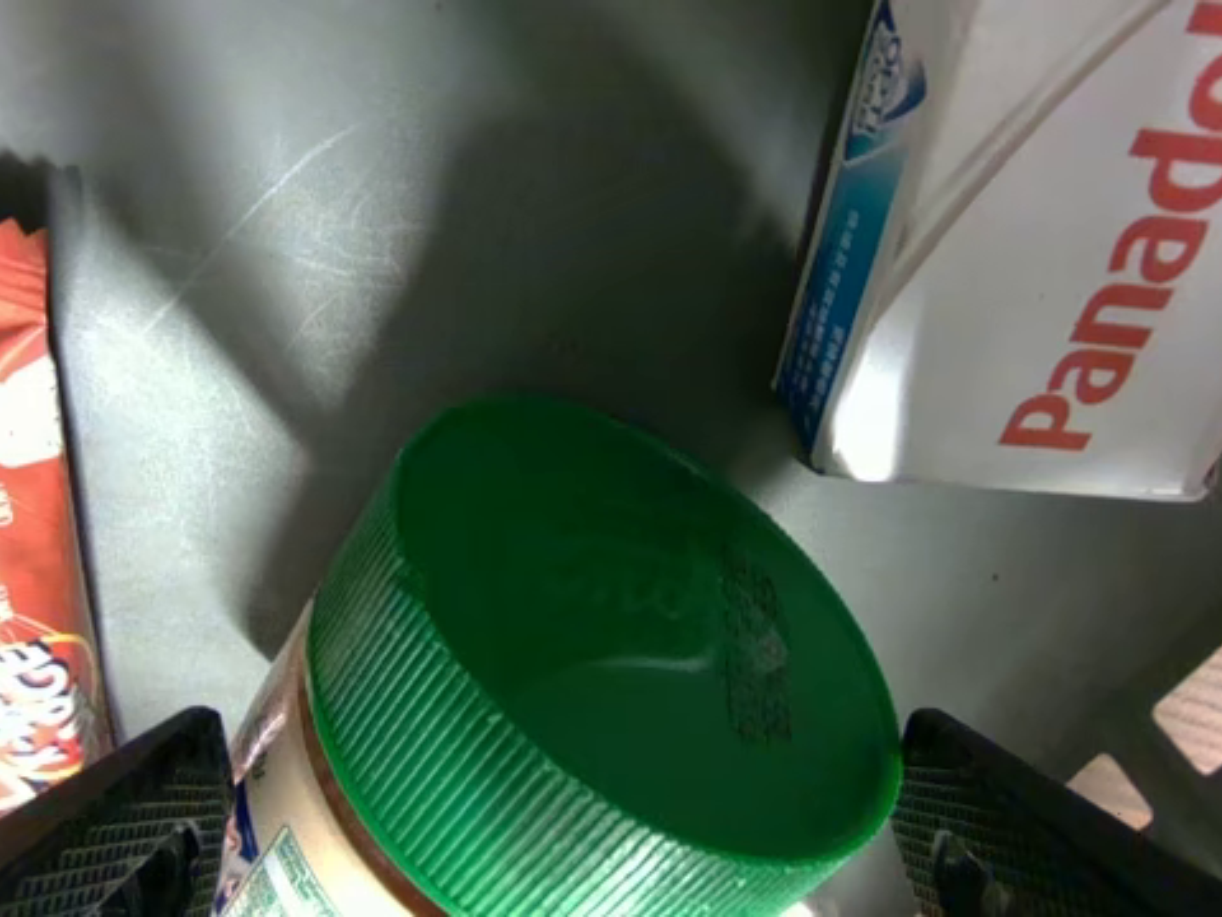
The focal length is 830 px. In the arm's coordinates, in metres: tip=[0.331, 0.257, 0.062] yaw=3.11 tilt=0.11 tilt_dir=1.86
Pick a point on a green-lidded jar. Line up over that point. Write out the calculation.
Green-lidded jar: at (586, 666)
Going straight down, the gripper lands at: (538, 530)
Gap right in the picture ≈ 0.004 m
Gap up in the picture ≈ 0.022 m (measured parallel to the ground, though from here the point appears below the landing spot)
Picture right, in the arm's axes = (cos(yaw), sin(yaw)) = (cos(3.11), sin(3.11)) = (-1.000, 0.032)
Picture up, in the arm's axes = (-sin(yaw), cos(yaw)) = (-0.032, -1.000)
Move = gap right × picture right + gap up × picture up = 0.004 × (-1.000, 0.032) + 0.022 × (-0.032, -1.000) = (-0.005, -0.022) m
New position = tip + move = (0.331, 0.257) + (-0.005, -0.022) = (0.326, 0.235) m
Distance to move = √((-0.005)² + (-0.022)²) = 0.023 m
Lined up before the move (within 0.02 m)? 0.023 ≥ 0.02, so no
